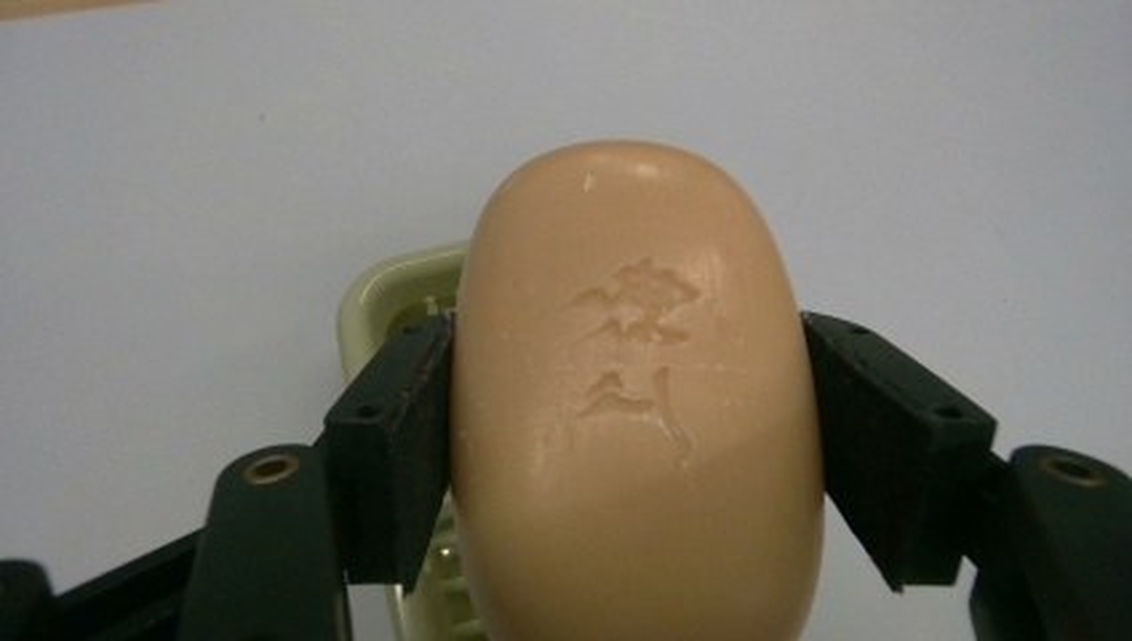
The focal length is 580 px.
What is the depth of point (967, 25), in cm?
29.2
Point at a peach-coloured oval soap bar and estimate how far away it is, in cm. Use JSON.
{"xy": [639, 450], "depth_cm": 7.3}
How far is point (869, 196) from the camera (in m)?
0.228
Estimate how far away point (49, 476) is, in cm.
15.4
